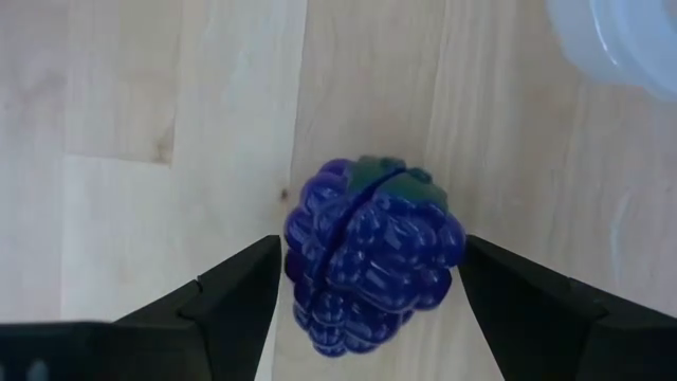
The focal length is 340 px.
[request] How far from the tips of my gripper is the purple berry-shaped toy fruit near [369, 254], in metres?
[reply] 0.022 m in a straight line.
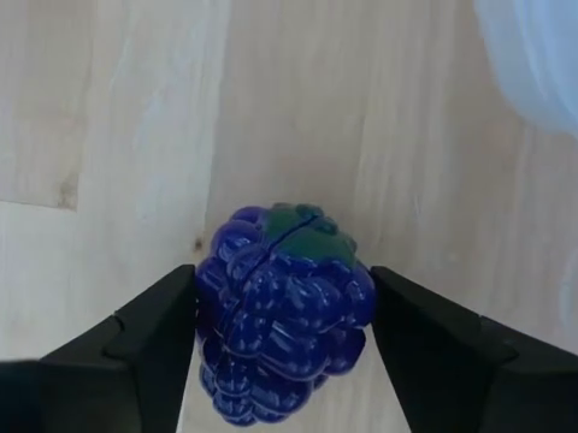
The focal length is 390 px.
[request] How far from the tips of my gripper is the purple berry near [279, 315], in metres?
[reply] 0.023 m in a straight line.
